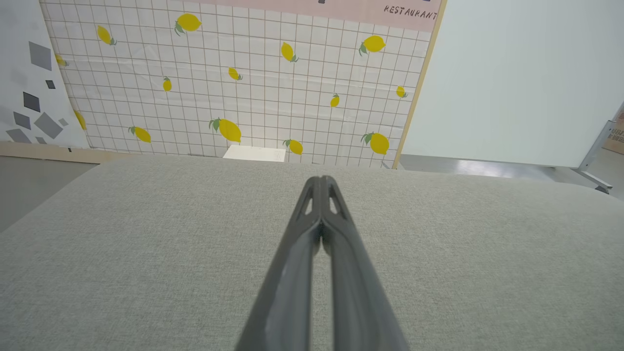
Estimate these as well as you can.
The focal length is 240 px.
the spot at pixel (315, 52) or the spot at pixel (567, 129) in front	The spot at pixel (315, 52).
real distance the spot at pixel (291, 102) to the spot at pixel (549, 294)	80 cm.
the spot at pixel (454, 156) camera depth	118 cm.
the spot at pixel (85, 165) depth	97 cm.
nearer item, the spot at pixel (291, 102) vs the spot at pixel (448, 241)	The spot at pixel (448, 241).
